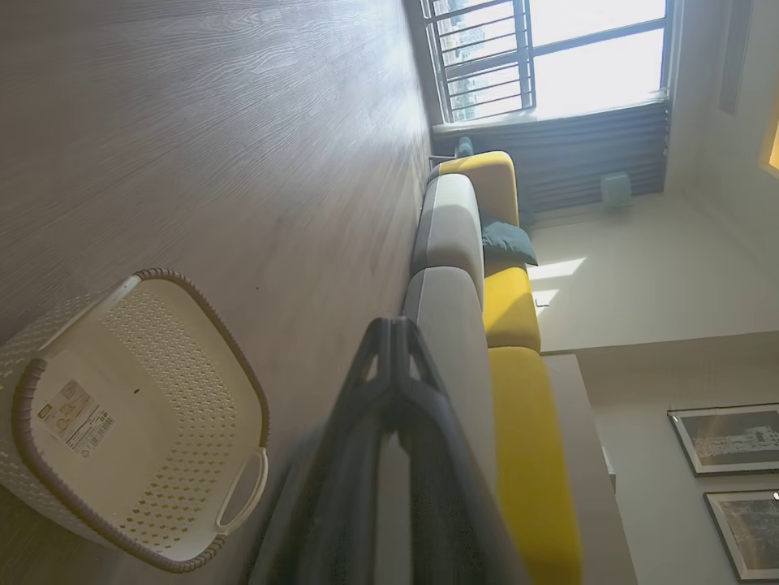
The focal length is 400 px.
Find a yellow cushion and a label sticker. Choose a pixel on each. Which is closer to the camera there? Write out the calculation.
Yellow cushion: pixel (510, 314), depth ~ 228.9 cm
Label sticker: pixel (77, 421), depth ~ 43.8 cm
Depths: 43.8 < 228.9
Closer to the camera: label sticker
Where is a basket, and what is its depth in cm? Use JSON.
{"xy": [109, 409], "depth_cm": 47.8}
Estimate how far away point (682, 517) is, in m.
1.657
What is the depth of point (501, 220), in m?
2.955
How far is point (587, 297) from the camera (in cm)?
271.2
